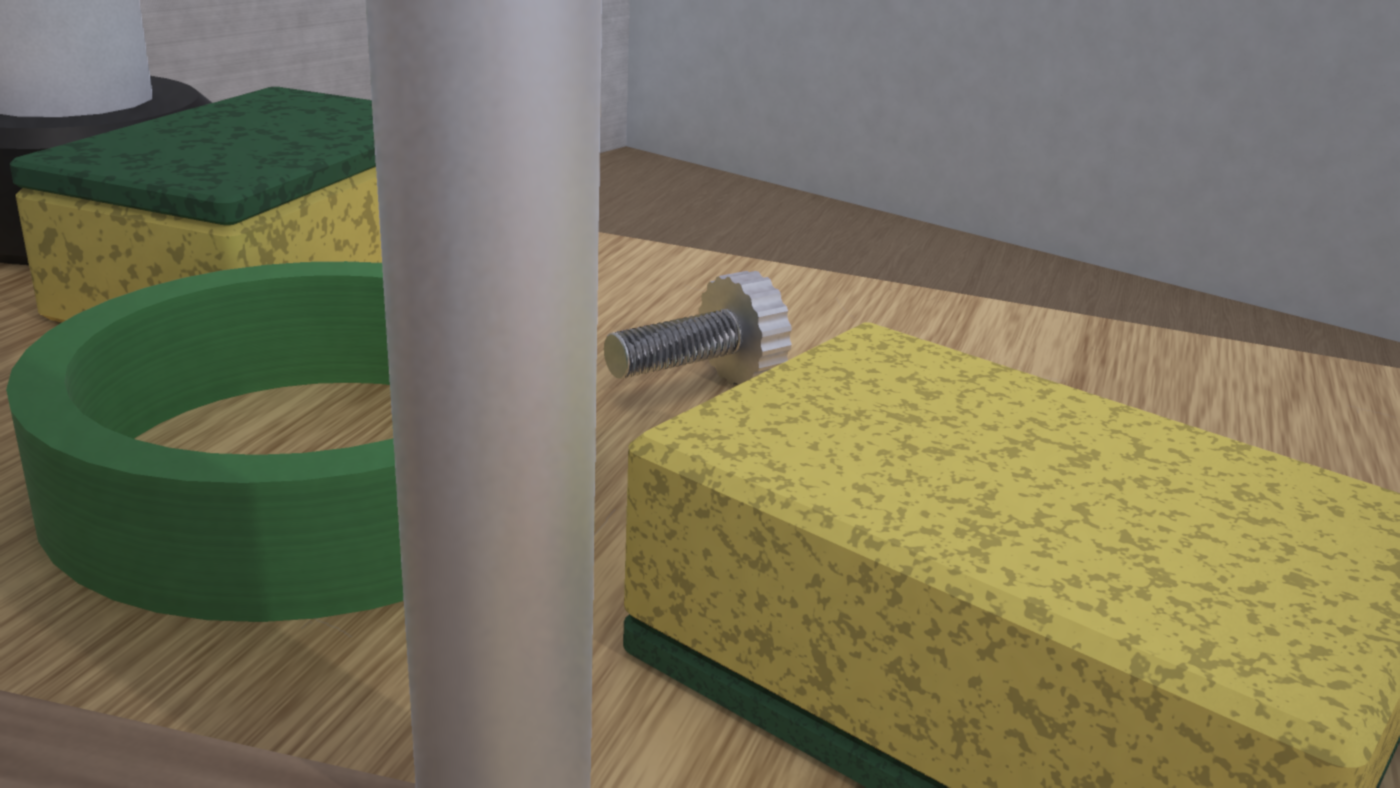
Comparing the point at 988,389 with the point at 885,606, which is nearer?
the point at 885,606

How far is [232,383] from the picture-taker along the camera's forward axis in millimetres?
254

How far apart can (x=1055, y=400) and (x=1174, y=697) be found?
0.216ft

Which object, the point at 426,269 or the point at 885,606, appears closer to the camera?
the point at 426,269

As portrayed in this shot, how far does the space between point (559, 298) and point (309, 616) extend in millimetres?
100

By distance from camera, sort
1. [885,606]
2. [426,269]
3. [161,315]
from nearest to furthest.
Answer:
[426,269] → [885,606] → [161,315]

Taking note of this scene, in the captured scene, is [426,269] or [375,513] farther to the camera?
[375,513]

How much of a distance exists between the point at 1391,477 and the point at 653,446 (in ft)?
0.54

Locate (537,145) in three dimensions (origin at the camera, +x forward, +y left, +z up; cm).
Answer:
(10.4, 1.3, 2.1)

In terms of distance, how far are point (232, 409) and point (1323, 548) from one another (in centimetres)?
19.6

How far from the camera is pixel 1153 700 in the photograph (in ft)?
0.43

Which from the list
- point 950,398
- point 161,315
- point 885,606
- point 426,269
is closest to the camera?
point 426,269

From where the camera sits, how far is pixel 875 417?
179 mm

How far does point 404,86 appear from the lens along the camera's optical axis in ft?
0.34

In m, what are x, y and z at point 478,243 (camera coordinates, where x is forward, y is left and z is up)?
(0.106, 0.019, 0.013)

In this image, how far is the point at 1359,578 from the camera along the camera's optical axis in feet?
0.48

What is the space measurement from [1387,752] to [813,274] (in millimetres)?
208

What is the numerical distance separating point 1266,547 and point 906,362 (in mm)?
62

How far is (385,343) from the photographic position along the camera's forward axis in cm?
26.0

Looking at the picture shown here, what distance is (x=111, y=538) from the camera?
0.610 ft

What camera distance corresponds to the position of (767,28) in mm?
3507

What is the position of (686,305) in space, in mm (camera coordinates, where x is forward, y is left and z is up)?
(313, 3, 22)

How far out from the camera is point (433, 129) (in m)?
0.10
